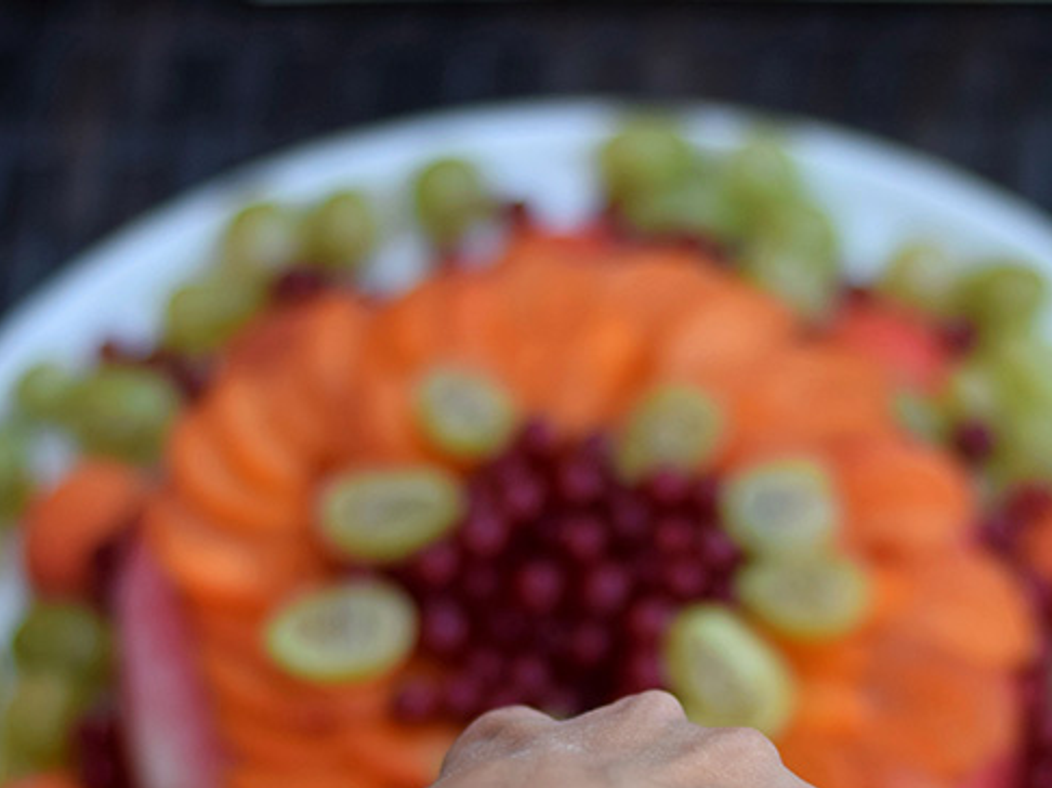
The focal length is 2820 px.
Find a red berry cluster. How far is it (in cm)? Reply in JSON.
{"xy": [557, 583], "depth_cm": 54.5}
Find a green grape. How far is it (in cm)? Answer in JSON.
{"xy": [343, 631], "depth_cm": 54.1}
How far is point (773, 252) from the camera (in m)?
0.619
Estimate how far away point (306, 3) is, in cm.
70.3
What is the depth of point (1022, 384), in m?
0.606
